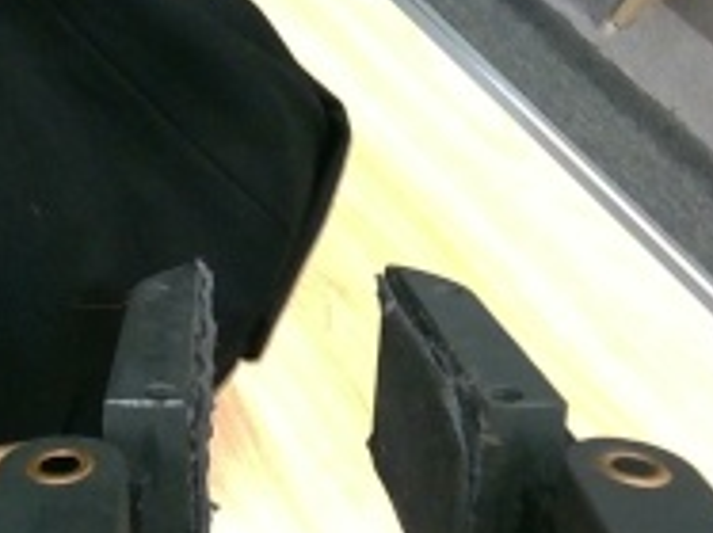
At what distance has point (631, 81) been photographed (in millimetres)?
1508

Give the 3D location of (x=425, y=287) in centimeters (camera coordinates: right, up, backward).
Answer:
(0.8, -0.3, -10.1)

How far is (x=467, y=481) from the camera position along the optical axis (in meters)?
0.08

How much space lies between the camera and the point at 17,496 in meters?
0.06

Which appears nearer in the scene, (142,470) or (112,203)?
(142,470)

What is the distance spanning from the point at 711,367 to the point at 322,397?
0.22 metres

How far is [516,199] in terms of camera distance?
0.49 meters

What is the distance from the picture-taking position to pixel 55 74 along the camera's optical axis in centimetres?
16.1

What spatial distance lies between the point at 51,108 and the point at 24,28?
0.053ft

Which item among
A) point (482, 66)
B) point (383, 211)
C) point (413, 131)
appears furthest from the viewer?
point (482, 66)

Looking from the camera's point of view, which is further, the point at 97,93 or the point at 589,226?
the point at 589,226

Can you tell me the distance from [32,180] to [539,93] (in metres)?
1.35

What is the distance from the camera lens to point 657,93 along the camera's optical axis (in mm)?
1511

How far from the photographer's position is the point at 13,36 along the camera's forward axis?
0.15 metres

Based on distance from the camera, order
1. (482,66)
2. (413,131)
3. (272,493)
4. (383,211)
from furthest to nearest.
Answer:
1. (482,66)
2. (413,131)
3. (383,211)
4. (272,493)

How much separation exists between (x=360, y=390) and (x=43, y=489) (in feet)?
1.15

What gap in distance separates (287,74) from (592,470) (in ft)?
0.54

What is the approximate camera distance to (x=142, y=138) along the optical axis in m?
0.18

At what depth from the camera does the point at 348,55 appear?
515 millimetres

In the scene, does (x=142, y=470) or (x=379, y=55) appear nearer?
(x=142, y=470)

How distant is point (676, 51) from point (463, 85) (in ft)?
3.90

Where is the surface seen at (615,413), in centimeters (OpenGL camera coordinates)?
(12.9, -7.5, -44.4)

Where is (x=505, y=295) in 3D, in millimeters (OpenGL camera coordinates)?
(77, -16, -460)
